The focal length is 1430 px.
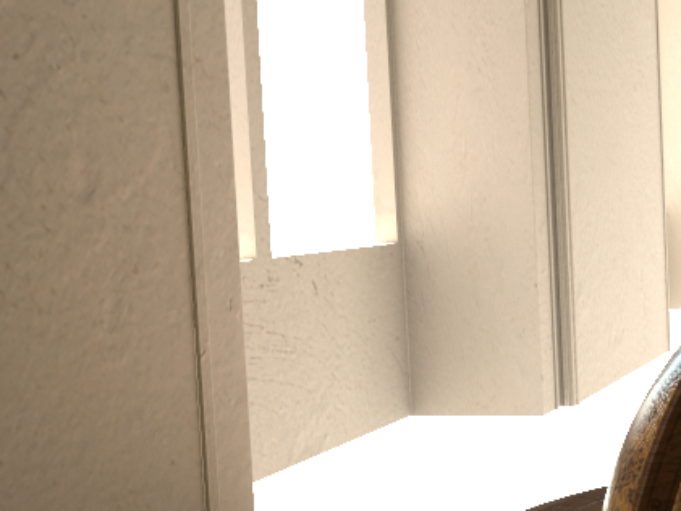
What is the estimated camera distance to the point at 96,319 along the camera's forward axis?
4.51 meters

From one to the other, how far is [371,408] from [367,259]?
3.01 feet

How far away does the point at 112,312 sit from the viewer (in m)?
4.59

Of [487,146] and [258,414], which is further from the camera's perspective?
[487,146]

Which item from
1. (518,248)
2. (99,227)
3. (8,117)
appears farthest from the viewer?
(518,248)

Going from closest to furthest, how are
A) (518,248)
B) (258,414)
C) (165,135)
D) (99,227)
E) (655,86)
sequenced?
(99,227)
(165,135)
(258,414)
(518,248)
(655,86)

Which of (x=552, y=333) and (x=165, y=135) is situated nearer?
(x=165, y=135)

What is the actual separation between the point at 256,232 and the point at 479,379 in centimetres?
230

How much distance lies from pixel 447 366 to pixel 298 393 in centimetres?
163

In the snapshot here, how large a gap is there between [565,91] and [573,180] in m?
0.60

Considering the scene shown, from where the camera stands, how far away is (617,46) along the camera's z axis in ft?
35.4

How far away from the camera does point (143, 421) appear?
4721mm

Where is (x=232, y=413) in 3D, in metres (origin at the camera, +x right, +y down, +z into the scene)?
(-0.40, 0.59, 5.43)

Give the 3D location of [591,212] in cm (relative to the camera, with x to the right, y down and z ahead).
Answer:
(175, -30, 994)

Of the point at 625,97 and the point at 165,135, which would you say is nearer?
the point at 165,135

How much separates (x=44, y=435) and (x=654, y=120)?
8.58 metres

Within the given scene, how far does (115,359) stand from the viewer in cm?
460

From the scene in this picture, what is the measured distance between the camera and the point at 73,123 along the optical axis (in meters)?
4.45

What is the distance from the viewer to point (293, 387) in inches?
311

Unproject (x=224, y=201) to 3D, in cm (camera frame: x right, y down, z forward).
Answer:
(-43, -20, 543)

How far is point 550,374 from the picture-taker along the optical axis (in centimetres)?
923

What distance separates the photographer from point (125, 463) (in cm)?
462

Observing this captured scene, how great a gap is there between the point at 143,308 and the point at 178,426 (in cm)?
45
